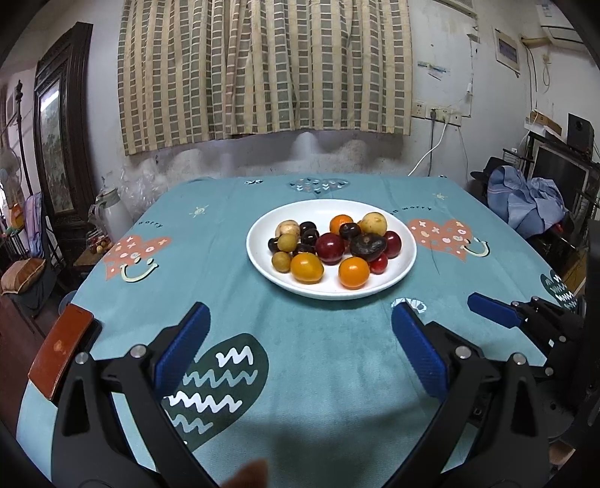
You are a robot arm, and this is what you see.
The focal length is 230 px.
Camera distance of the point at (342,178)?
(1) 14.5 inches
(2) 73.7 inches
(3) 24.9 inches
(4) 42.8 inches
(3) 24.9 inches
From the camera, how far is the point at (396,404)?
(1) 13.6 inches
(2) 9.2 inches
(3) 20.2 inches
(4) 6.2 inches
(4) 6.2 inches
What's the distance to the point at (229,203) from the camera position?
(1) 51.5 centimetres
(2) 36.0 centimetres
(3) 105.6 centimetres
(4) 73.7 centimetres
(1) 51.5 centimetres
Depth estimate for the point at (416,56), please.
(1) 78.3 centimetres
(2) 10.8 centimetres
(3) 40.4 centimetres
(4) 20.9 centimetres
(1) 78.3 centimetres
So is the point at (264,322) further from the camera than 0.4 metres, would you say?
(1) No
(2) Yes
(1) No
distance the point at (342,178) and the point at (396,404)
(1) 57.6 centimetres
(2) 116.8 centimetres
(1) 57.6 centimetres
